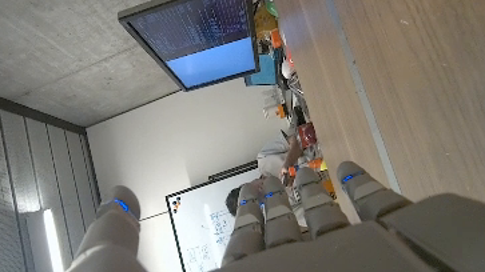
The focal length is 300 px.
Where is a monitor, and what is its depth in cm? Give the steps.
Location: (189, 26)
Edge pixels: (150, 53), (251, 20)
Span in pixels = √((251 - 150)² + (53 - 20)²) = 106 px
Actual span ≈ 36.0 cm
Distance from the camera = focal length × actual span / span in pixels = 300 × 36.0 / 106 = 101.9 cm
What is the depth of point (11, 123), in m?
1.877
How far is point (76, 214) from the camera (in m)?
2.217
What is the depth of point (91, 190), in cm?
247.4
